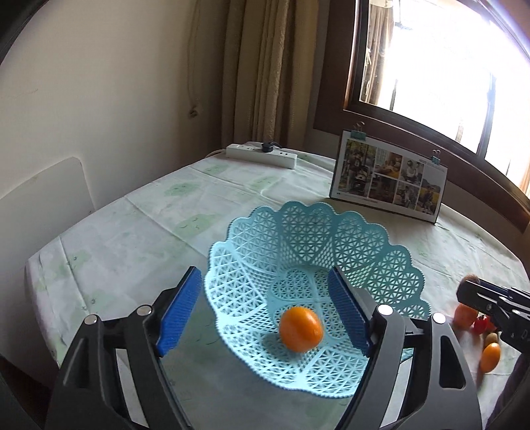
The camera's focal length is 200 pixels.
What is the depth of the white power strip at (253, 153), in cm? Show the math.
Real size ≈ 18.9 cm
Edges: (225, 149), (296, 161)
Size in pixels = sqrt((296 - 225)^2 + (161 - 149)^2) = 72 px
Depth = focal length * real size / size in pixels = 200 * 18.9 / 72 = 52.5 cm
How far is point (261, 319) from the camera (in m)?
0.172
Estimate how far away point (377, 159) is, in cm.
35.7
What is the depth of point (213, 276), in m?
0.160
